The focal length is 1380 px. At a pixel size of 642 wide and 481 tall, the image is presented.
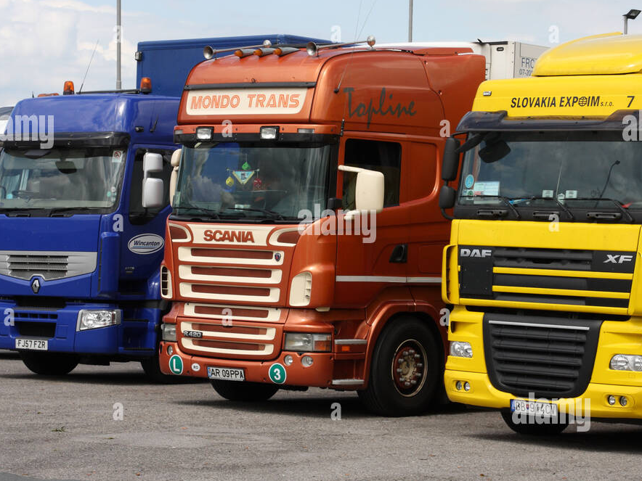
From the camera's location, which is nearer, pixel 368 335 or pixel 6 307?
pixel 368 335

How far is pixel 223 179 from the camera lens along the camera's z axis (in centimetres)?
1468

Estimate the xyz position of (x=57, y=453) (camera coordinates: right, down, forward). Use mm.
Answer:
(-2180, 1762, 11396)

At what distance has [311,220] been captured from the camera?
13967mm

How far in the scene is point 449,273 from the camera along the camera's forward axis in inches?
511

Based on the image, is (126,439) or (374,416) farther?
(374,416)

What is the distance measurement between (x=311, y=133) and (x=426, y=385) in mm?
3089

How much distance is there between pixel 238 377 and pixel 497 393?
3.15 m

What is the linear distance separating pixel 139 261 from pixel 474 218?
19.1 feet

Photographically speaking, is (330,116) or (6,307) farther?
(6,307)

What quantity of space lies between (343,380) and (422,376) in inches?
47.4

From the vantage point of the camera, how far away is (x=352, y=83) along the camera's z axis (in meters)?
14.3

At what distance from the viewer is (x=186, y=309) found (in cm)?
1500

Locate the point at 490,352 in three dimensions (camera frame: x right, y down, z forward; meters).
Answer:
(1.56, 1.03, 12.60)

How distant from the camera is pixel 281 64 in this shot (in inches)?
576

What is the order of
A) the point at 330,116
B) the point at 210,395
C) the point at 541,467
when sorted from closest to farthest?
the point at 541,467, the point at 330,116, the point at 210,395

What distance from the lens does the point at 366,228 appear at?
558 inches

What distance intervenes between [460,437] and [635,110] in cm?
354

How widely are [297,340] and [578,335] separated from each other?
3.26 metres

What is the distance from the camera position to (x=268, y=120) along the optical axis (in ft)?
47.3

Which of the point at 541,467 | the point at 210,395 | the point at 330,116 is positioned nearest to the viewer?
the point at 541,467

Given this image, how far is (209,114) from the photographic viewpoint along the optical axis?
15.0 meters

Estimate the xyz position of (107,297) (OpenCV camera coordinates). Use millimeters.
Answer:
(-2614, 695, 16899)
